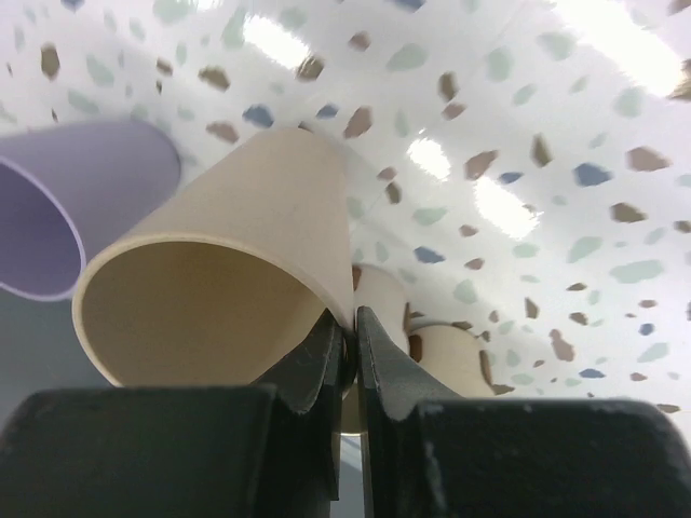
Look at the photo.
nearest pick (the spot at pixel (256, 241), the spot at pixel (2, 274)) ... The spot at pixel (256, 241).
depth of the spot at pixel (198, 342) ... 0.164 m.
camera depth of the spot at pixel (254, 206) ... 0.128 m.
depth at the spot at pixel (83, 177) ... 0.194 m.
